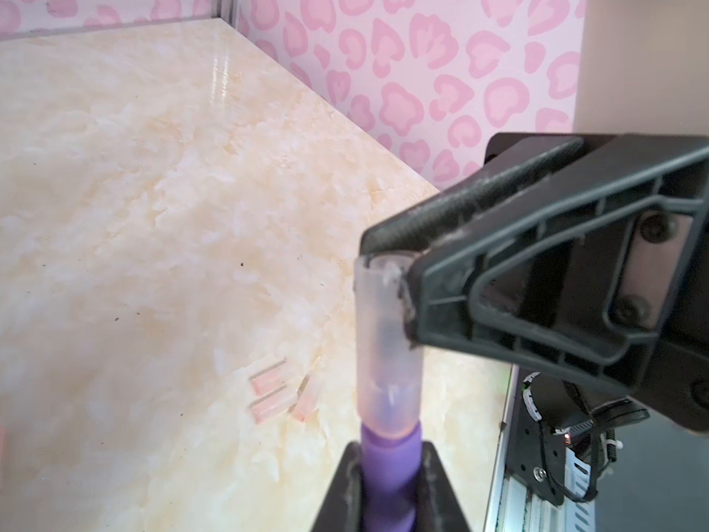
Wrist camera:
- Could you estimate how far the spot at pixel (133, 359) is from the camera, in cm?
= 28.7
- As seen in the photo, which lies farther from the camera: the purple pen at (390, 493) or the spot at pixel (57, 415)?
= spot at pixel (57, 415)
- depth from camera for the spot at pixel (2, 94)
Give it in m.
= 0.385
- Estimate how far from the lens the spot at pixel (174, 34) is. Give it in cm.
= 55.9
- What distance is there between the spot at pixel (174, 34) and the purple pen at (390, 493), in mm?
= 683
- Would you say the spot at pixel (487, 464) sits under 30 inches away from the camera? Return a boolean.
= true
